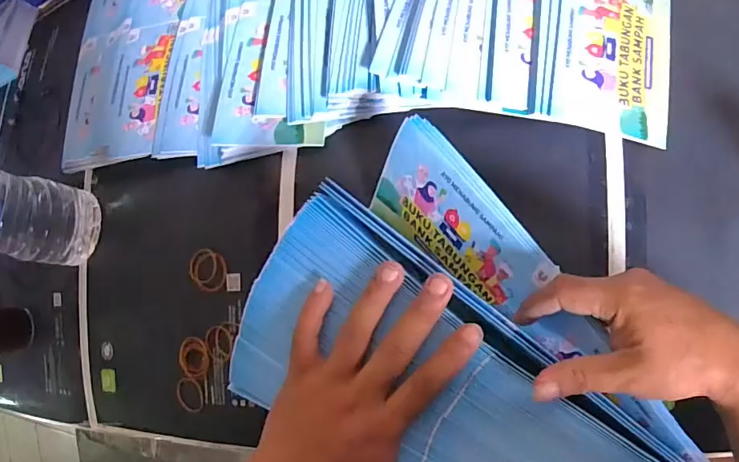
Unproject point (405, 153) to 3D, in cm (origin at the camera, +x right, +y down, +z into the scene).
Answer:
(2.5, -5.6, 35.4)

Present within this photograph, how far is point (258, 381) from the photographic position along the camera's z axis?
330mm

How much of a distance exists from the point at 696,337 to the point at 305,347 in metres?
0.232

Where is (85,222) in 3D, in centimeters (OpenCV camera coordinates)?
(-32.5, -2.5, 49.4)

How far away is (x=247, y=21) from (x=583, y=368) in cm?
43.1

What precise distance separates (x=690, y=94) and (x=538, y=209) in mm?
177

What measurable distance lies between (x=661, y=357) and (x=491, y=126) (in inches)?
9.48

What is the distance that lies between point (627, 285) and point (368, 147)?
0.827ft

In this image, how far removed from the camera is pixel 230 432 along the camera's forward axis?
0.446m

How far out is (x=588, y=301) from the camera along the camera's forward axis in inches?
10.25

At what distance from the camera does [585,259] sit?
0.370 metres

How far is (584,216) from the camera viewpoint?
373 mm

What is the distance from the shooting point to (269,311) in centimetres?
32.6

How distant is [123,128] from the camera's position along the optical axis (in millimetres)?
471

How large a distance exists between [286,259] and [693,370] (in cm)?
26.0

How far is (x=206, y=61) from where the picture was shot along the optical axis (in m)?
0.475

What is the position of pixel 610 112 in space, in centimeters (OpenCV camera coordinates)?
(18.7, -10.3, 35.9)

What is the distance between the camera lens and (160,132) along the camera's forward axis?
471 millimetres
